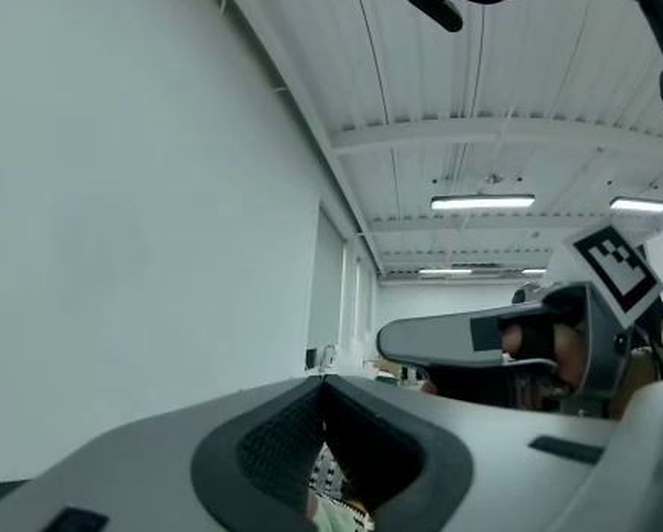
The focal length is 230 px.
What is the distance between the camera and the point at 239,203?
3.528ft

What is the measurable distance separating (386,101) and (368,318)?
157.90 inches

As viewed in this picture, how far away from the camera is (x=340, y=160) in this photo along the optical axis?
7.681ft

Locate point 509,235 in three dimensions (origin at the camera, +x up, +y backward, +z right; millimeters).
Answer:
(534, -3621, 3231)

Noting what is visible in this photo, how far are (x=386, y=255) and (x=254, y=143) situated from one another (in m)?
4.164

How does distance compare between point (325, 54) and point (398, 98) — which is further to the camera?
point (398, 98)

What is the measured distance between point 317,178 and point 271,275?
1244 mm

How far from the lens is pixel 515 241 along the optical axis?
3843 millimetres

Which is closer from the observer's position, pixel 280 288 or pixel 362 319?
pixel 280 288

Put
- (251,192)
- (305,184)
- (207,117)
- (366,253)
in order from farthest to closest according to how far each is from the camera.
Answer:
1. (366,253)
2. (305,184)
3. (251,192)
4. (207,117)

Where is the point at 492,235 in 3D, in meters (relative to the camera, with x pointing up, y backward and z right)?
(0.536, -3.713, 2.914)

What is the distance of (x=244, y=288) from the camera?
3.621ft

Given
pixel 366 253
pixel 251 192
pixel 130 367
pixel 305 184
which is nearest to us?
pixel 130 367

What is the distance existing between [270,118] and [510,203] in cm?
252.9

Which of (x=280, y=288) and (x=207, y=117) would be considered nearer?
(x=207, y=117)

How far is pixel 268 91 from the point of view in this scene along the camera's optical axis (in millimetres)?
1301

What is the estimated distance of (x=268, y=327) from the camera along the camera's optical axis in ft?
4.276

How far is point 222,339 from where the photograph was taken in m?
0.938

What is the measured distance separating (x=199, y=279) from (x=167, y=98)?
73.0cm

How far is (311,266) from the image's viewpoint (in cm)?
194.9

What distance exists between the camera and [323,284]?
9.148 feet

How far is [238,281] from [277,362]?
640 mm

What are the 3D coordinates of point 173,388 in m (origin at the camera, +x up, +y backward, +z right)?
(-0.451, -0.670, -0.563)
